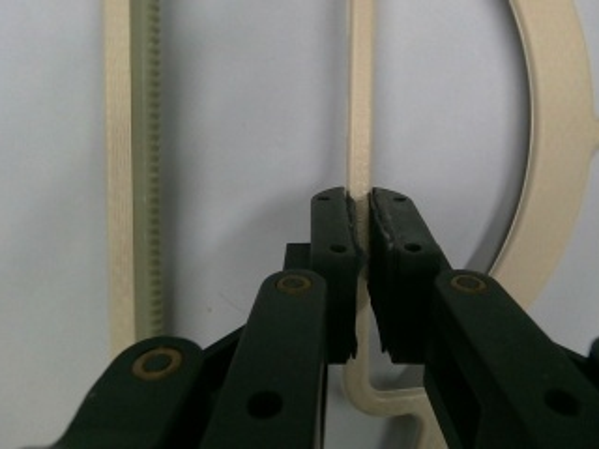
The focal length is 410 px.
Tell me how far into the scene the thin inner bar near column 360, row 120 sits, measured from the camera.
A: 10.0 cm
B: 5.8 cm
A: 10.0 cm
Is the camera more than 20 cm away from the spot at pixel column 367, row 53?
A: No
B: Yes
A: No
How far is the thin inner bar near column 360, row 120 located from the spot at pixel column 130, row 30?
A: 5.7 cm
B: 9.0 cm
A: 5.7 cm
